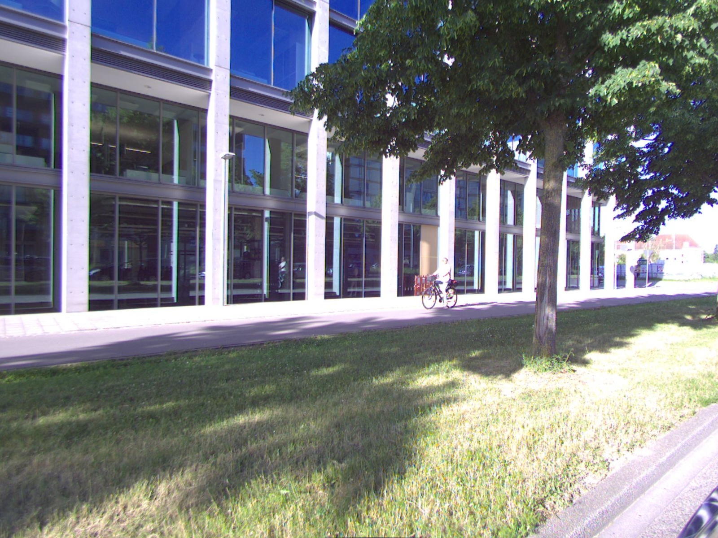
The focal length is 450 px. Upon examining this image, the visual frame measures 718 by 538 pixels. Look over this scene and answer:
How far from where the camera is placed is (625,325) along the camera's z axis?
1076cm

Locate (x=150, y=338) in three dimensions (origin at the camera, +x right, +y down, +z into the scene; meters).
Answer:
(-3.90, 1.26, 8.52)

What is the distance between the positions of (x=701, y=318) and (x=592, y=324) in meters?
4.78

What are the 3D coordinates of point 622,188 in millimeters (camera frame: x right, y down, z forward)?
(8190, -2405, 13540)

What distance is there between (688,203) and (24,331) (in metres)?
18.9

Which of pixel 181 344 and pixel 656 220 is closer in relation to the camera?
pixel 181 344

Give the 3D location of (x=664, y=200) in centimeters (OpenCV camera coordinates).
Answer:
(925, -199, 1313)

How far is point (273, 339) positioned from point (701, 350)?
297 inches

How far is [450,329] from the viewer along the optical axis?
10.0 m

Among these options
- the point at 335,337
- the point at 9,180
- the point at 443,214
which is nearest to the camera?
the point at 335,337

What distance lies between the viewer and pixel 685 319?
1223 cm

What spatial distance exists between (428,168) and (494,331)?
3.78 m

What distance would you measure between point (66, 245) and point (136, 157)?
1418 centimetres

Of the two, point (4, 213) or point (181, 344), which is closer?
point (181, 344)

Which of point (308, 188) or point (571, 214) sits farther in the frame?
point (571, 214)

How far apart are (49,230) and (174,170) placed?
4854 millimetres

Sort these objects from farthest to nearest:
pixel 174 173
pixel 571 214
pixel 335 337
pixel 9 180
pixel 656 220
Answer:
1. pixel 571 214
2. pixel 174 173
3. pixel 656 220
4. pixel 9 180
5. pixel 335 337

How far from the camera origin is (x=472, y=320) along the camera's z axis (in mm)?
12071

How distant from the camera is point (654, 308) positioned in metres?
15.1

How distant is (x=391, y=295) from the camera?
729 inches

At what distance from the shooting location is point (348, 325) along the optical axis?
10621 mm

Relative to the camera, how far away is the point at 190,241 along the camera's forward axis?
17.1 m

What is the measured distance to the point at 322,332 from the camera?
960 centimetres
